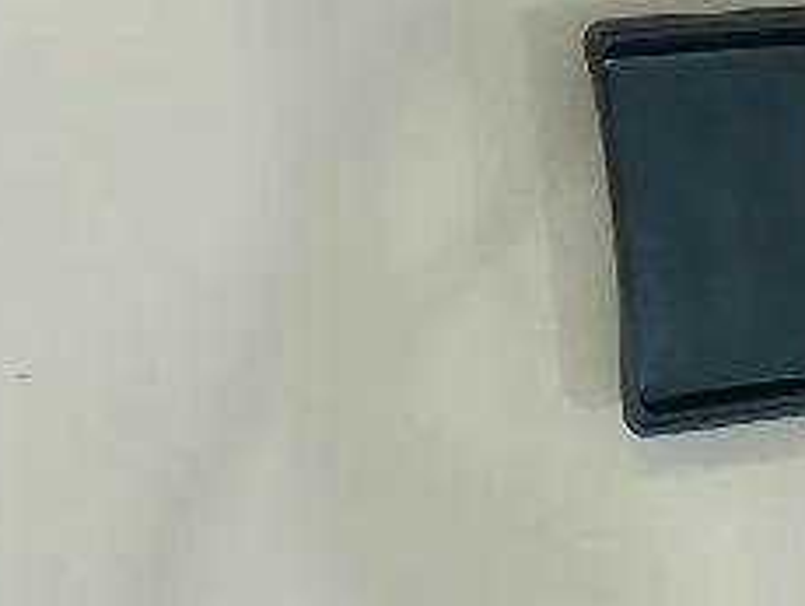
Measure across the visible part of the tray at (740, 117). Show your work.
Physical size ~ 18.7 cm
Edges: (726, 16), (767, 413)
Apparent size = sqrt((767 - 726)**2 + (413 - 16)**2) = 399 px
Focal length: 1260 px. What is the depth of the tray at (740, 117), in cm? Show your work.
Depth = focal length * physical size / apparent size = 1260 * 18.7 / 399 = 59.1 cm
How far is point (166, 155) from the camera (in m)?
0.565
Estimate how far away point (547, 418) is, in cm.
59.6
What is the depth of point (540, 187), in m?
0.590
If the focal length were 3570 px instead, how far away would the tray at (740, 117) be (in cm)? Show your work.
Depth = focal length * physical size / apparent size = 3570 * 18.7 / 399 = 167.3 cm
